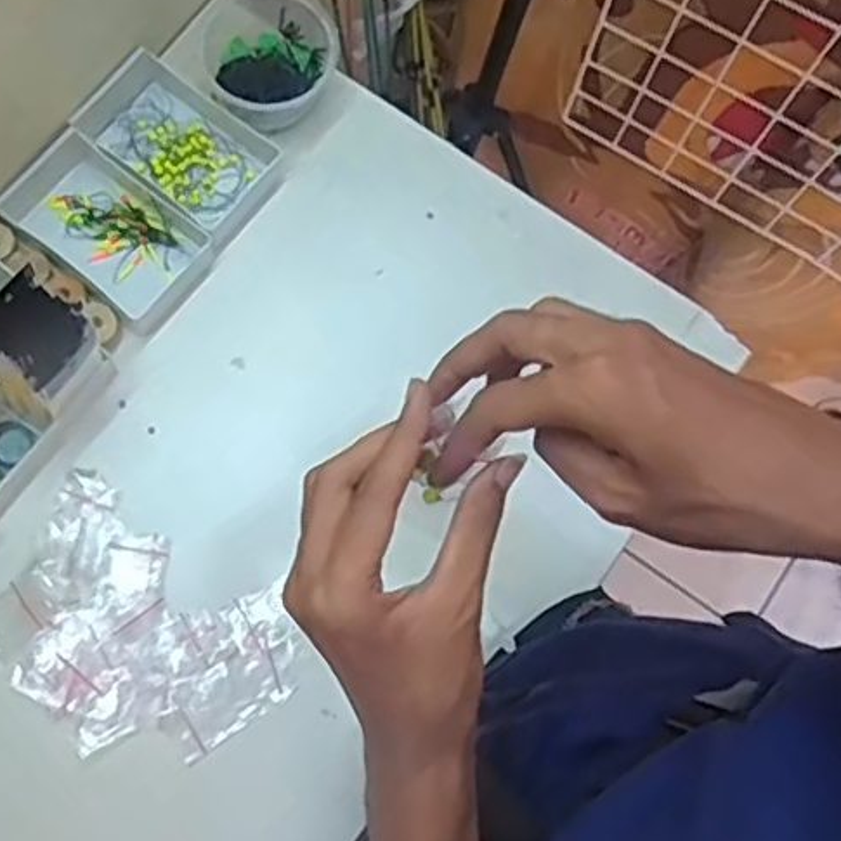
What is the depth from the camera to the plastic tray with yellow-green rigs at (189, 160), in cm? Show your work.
Opposite edges: (109, 77), (260, 207)
True size across the view ≈ 15.0 cm
Size in pixels = √((260 - 109)² + (207 - 77)²) = 199 px
Focal length ≈ 980 px
Distance from the camera = focal length · true size / size in pixels = 980 · 15.0 / 199 = 73.9 cm
